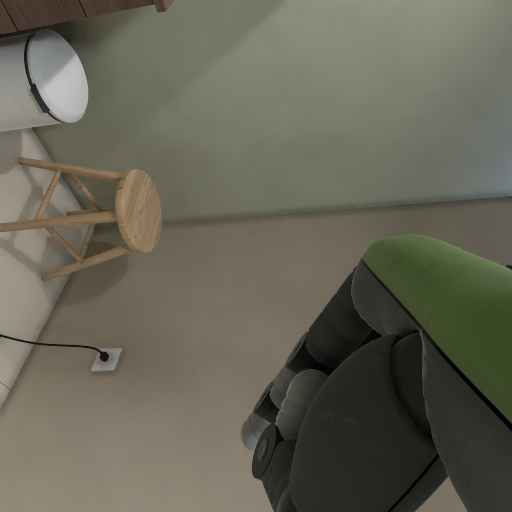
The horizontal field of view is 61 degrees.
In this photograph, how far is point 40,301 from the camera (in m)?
1.609

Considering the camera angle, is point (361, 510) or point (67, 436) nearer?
point (361, 510)

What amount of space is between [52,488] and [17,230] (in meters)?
0.775

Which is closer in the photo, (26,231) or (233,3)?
(233,3)

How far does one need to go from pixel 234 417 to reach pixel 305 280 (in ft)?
1.749

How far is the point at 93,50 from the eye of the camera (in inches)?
54.30

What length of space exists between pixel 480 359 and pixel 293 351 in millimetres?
95

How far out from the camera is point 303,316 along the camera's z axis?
142.0 centimetres

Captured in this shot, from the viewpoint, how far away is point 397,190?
165.1 centimetres

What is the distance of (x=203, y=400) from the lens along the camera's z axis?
1280 millimetres

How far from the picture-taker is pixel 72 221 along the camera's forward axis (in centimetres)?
137.6

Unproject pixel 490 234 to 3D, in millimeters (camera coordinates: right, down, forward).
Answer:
(820, -75, 1507)

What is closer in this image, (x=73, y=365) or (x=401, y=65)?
(x=401, y=65)

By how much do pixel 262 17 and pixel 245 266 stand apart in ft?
2.710

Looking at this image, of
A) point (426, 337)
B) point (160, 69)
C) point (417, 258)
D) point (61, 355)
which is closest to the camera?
point (426, 337)

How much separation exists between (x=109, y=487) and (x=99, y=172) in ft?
3.205

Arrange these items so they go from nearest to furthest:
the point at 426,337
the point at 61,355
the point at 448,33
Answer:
the point at 426,337 → the point at 448,33 → the point at 61,355

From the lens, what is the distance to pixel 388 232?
160.8 cm

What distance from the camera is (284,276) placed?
1557mm

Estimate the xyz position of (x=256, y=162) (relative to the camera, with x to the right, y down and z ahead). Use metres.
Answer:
(0.002, -0.352, 1.625)

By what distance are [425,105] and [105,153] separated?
1.166 m

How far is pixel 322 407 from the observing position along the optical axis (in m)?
0.093

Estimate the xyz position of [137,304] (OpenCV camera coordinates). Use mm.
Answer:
(-440, 180, 1601)
